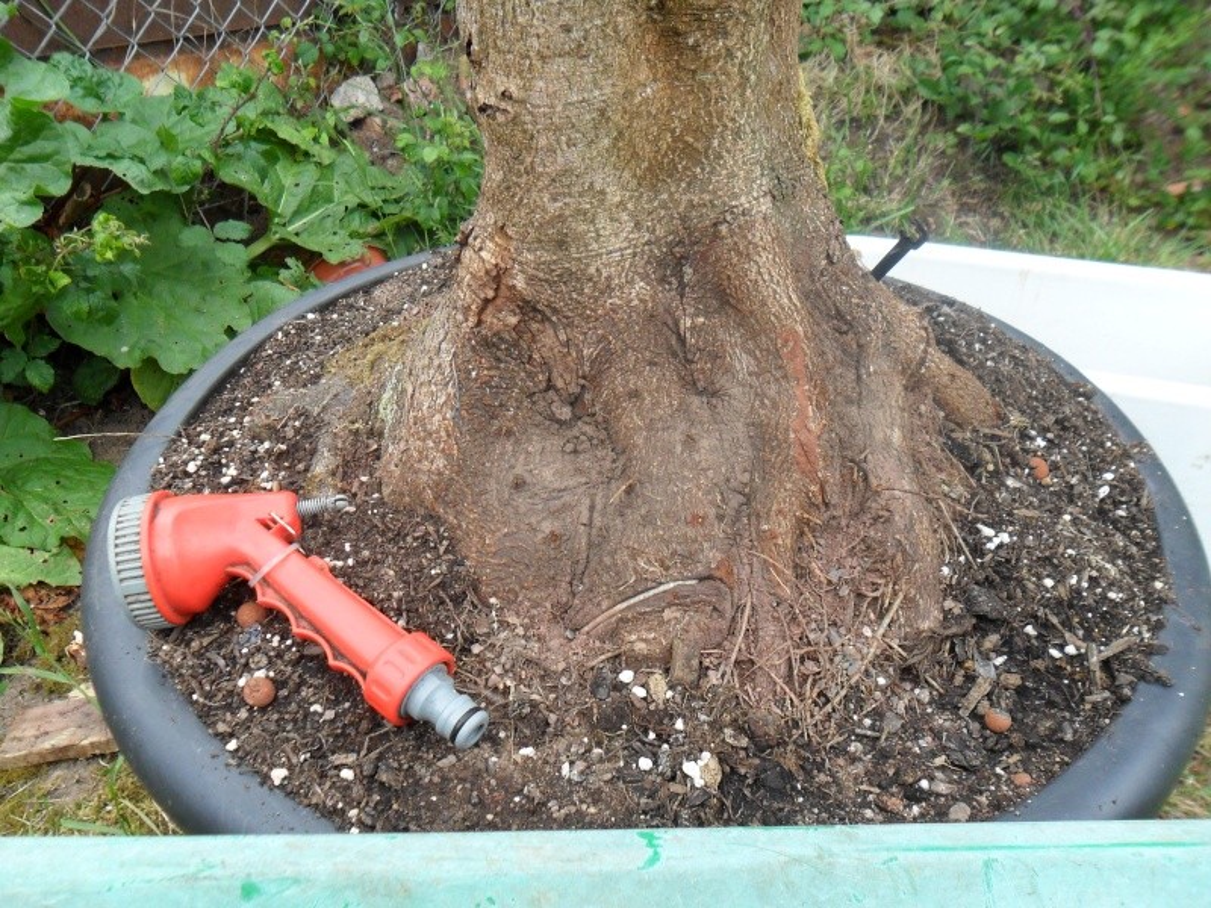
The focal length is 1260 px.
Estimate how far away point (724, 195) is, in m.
0.563
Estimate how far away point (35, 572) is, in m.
0.828
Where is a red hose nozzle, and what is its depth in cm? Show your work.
Location: (285, 583)
Edge pixels: (118, 504), (485, 713)
Size in pixels = √((485 − 118)² + (713 − 504)²) = 422 px
Physical size ≈ 18.5 cm
Distance from the camera = focal length × physical size / size in pixels = 1260 × 18.5 / 422 = 55.2 cm
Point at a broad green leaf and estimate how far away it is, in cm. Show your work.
Location: (156, 292)
Edge pixels: (52, 326), (245, 265)
Size in pixels = √((245 − 52)² + (326 − 265)²) = 202 px
Physical size ≈ 14.0 cm
Distance from the camera = focal length × physical size / size in pixels = 1260 × 14.0 / 202 = 87.3 cm
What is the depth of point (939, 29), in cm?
118.7
